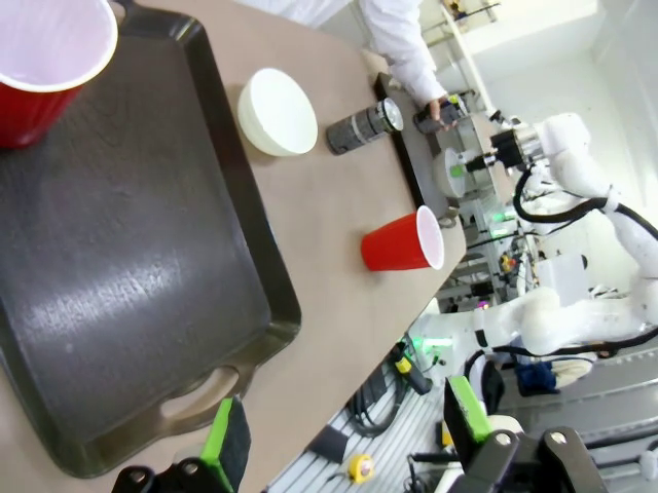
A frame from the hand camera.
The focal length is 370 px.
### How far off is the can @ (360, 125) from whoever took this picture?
The range from the camera to the can @ (360, 125) is 52.7 cm.

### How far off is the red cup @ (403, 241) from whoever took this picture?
The range from the camera to the red cup @ (403, 241) is 52.6 cm.

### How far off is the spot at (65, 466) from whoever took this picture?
The range from the camera to the spot at (65, 466) is 16.7 cm.

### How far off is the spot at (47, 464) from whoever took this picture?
The range from the camera to the spot at (47, 464) is 17.5 cm.

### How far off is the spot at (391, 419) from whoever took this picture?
The range from the camera to the spot at (391, 419) is 81.0 cm.

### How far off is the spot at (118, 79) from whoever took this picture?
The range from the camera to the spot at (118, 79) is 28.5 cm.

